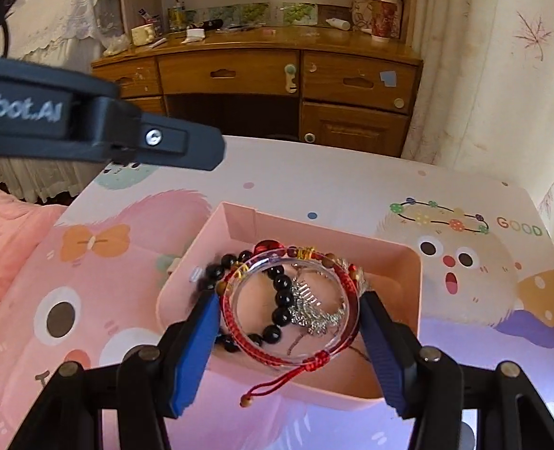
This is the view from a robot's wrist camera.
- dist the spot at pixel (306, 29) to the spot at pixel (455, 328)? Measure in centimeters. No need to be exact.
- 109 centimeters.
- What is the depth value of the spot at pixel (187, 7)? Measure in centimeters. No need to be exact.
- 110 centimeters.
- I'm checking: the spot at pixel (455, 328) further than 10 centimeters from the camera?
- Yes.
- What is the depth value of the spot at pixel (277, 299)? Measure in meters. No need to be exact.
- 0.22 meters.
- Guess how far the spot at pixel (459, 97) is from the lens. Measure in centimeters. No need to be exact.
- 40 centimeters.
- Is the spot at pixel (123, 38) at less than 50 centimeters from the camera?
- No.
